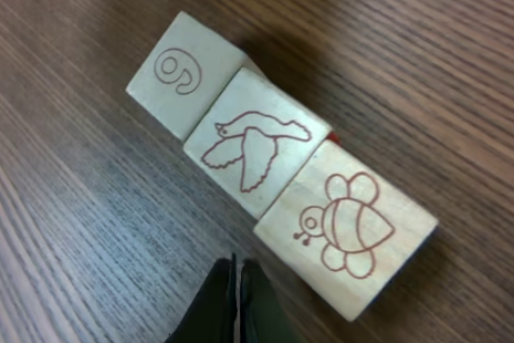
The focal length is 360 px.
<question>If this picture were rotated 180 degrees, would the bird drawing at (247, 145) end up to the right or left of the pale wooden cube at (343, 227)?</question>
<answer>right</answer>
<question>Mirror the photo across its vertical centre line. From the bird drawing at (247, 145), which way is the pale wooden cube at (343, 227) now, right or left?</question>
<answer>left</answer>
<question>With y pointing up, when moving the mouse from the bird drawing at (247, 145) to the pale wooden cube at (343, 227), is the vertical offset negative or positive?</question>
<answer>negative</answer>
